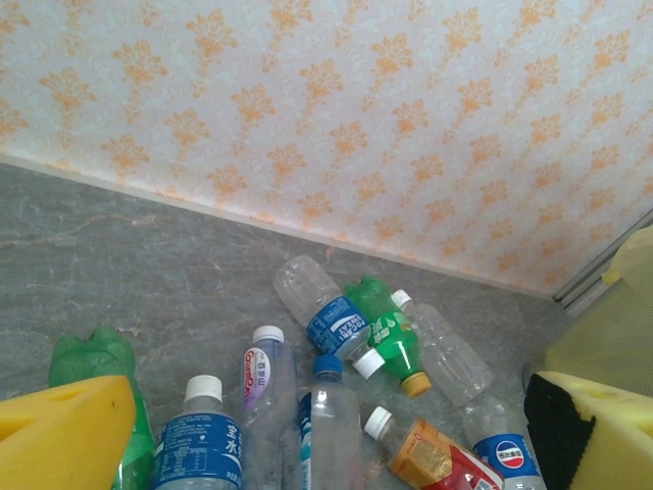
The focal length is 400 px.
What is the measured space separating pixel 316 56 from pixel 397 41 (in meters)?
0.104

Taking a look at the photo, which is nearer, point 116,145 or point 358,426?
point 358,426

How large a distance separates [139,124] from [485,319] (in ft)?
2.012

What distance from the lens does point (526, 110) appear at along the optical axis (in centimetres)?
59.3

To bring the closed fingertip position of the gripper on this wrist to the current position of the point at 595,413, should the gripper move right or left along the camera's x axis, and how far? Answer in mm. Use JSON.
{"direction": "right", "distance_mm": 47}

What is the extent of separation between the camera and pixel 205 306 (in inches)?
17.98

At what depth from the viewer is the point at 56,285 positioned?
0.398 metres

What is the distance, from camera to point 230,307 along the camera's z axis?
47.1 centimetres

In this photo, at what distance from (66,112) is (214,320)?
325mm

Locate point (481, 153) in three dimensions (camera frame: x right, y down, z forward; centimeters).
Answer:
(25.2, -14.6, 63.2)

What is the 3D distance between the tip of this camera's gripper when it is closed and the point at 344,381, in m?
0.391

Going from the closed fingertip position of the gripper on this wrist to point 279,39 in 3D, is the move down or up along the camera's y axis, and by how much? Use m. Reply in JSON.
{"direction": "up", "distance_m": 0.284}

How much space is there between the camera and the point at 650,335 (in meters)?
0.446

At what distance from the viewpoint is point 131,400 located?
0.096m

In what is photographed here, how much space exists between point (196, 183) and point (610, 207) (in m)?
0.748

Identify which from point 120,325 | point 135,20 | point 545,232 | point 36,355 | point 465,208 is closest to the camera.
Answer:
point 36,355

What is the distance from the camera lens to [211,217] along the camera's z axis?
1.892 ft

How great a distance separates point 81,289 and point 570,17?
670 mm

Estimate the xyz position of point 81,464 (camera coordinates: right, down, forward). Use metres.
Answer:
(-0.047, 0.043, 0.077)

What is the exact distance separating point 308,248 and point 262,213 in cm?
9.6

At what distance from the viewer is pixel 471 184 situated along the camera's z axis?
66.9cm

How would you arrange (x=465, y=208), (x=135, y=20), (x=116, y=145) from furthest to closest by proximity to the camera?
(x=465, y=208) > (x=116, y=145) > (x=135, y=20)

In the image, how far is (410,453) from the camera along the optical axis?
1.240 feet

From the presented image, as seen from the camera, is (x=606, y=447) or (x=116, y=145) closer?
(x=606, y=447)

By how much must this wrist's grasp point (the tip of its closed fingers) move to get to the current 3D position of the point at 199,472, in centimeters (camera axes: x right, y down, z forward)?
(-8.5, 12.0, 18.0)

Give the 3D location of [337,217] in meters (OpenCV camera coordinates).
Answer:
(0.026, -0.047, 0.672)
